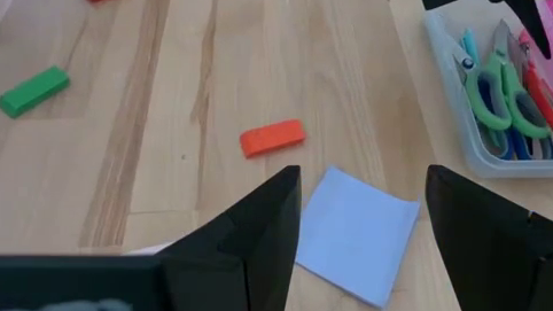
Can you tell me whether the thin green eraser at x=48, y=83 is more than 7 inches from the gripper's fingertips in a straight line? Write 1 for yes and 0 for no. 1
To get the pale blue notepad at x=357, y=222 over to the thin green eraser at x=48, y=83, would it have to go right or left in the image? left
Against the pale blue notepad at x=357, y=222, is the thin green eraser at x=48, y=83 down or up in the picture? up
